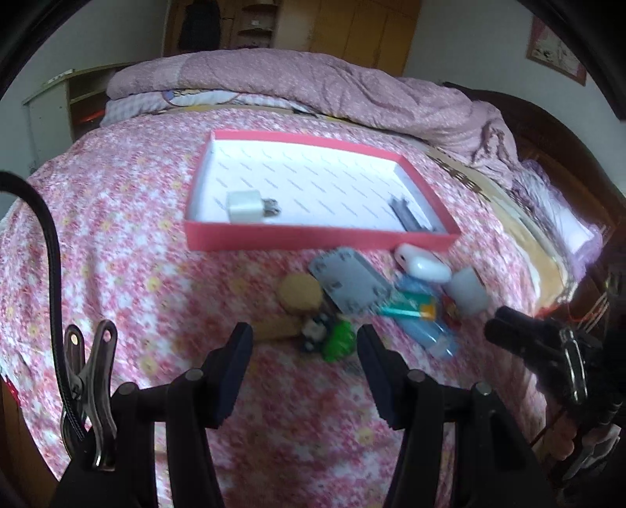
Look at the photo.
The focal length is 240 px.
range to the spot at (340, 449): 11.6 centimetres.
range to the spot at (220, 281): 17.2 centimetres.
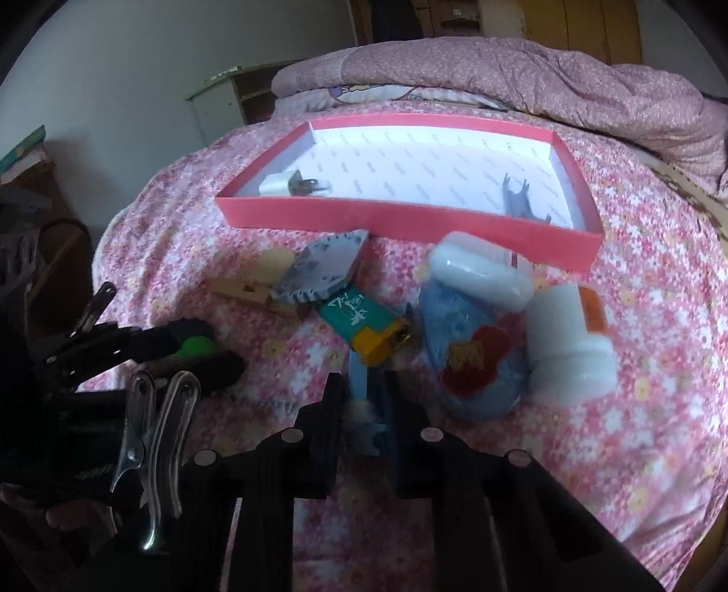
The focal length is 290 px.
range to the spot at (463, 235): 14.1 centimetres.
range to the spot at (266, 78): 117.3 centimetres.
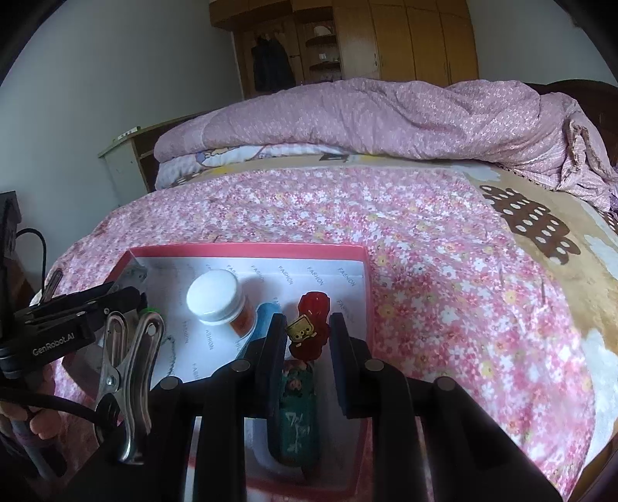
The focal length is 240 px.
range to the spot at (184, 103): 171.1 centimetres.
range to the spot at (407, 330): 15.4 centimetres.
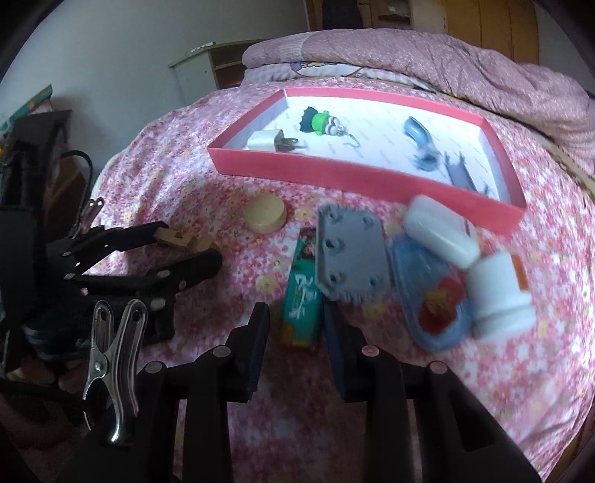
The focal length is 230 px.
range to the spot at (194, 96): 118.1 centimetres.
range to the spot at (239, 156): 18.6 centimetres.
